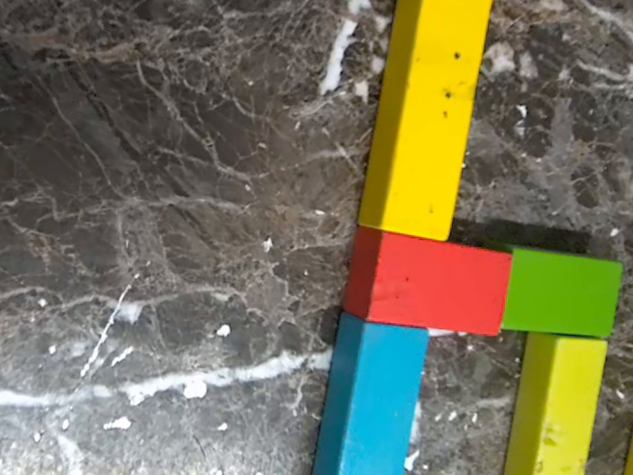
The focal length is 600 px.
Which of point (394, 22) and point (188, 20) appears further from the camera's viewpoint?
point (394, 22)

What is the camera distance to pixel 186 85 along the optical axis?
0.19 meters

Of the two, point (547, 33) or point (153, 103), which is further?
point (547, 33)

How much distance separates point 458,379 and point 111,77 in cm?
17.7

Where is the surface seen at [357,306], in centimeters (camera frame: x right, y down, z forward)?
(1.2, 2.2, 22.3)

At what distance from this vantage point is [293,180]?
0.696 feet

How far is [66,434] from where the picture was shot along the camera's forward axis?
0.590 ft

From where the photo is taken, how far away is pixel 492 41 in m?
0.25

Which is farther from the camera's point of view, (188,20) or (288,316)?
(288,316)

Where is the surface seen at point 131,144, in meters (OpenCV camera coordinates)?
(-0.058, -0.027, 0.180)

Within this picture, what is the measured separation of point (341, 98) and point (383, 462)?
4.76 inches

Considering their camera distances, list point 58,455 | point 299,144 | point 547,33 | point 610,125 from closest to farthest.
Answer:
point 58,455 < point 299,144 < point 547,33 < point 610,125

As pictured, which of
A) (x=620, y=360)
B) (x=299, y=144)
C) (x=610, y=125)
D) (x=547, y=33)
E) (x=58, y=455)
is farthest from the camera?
(x=620, y=360)

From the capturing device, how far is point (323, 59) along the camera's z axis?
0.698 ft

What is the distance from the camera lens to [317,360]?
0.745 ft

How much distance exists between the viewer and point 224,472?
212mm

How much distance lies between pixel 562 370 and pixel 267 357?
12.6cm

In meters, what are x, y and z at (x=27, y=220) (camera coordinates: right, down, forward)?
(-0.085, -0.005, 0.165)

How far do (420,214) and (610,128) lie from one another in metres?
0.12

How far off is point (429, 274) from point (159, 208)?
0.10m

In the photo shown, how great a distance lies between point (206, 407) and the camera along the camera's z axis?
205 mm

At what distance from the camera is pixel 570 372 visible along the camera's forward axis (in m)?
0.28

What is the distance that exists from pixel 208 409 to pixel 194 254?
51mm
